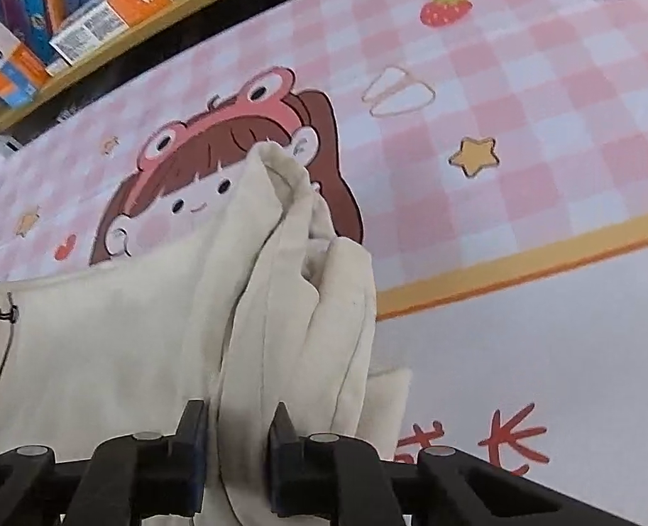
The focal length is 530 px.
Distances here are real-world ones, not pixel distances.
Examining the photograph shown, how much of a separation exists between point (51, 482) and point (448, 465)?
0.068m

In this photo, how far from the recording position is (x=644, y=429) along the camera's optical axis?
16.3 centimetres

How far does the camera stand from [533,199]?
0.234m

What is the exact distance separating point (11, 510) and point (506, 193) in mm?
235

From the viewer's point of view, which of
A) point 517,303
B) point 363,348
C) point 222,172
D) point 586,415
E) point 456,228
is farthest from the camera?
point 222,172

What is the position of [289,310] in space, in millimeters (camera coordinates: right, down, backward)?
(-9, 13, -147)

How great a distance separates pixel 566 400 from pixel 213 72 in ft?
1.234

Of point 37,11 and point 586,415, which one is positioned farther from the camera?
point 37,11

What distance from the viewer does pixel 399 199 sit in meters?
0.268

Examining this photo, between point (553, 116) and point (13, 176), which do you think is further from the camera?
point (13, 176)

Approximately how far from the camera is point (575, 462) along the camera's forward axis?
0.554 ft

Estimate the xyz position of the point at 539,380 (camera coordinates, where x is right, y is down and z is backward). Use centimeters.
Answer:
(8.5, 4.4, -19.1)

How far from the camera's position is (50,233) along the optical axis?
0.419m

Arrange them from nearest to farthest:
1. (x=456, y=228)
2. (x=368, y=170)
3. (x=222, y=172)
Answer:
(x=456, y=228) → (x=368, y=170) → (x=222, y=172)

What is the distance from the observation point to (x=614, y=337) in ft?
0.609

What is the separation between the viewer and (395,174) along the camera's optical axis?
0.910 feet

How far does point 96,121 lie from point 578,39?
44.8cm

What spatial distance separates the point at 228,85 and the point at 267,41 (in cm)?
5.4

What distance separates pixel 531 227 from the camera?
227 millimetres

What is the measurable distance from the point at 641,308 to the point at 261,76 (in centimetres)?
31.4

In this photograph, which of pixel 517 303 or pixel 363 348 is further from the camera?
pixel 517 303

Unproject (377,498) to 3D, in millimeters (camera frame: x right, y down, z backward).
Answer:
(9, 35, -75)

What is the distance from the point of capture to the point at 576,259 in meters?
0.209
